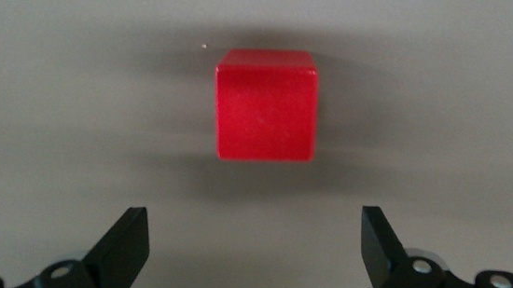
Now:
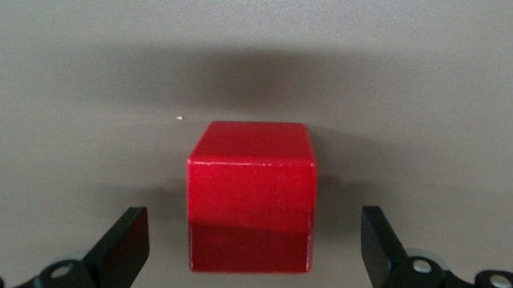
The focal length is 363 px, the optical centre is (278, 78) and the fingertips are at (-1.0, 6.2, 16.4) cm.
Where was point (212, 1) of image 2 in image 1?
out of view
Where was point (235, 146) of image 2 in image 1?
[252, 59]
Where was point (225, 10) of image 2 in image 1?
out of view
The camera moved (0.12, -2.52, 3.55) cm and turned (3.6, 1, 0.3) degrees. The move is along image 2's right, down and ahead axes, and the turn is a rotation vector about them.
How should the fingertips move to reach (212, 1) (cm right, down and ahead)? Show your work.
Same point in image 1: out of view, so can't triangulate
Depth by eye ~ 17.1 cm
Right of the camera = (x - centre x) * depth / focal length = (212 - 278) * 17.1 / 363 = -3.1 cm
Down from the camera = (y - centre y) * depth / focal length = (1 - 78) * 17.1 / 363 = -3.6 cm
From the fingertips = (right, down, depth) - fingertips = (-3.1, -3.6, 17.1) - (-1.0, 6.2, 16.4) = (-2.1, -9.8, 0.7) cm
If I closed now, would that point be between the fingertips? no
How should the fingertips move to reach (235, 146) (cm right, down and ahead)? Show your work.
Same point in image 1: (252, 59)
Lens distortion: small
Without the rotation = (252, 59) rotated by (-3.6, -1, -0.3) degrees = (246, 82)
Parallax in y = 82 - 146 = -64 px
Pixels from centre = 82 - 78 = 4 px
Depth = (focal length * move down - pixels from centre * move ahead) / parallax = (363 * (-2.52) - 4 * 3.55) / (-64) = (-914.76 - 14.2) / (-64) = -928.96 / (-64) = 14.5 cm
Right of the camera = (x - centre x) * depth / focal length = (235 - 278) * 14.5 / 363 = -1.7 cm
Down from the camera = (y - centre y) * depth / focal length = (146 - 78) * 14.5 / 363 = 2.7 cm
From the fingertips = (right, down, depth) - fingertips = (-1.7, 2.7, 14.5) - (-1.0, 6.2, 16.4) = (-0.7, -3.5, -1.9) cm
If I closed now, would that point be between the fingertips? no
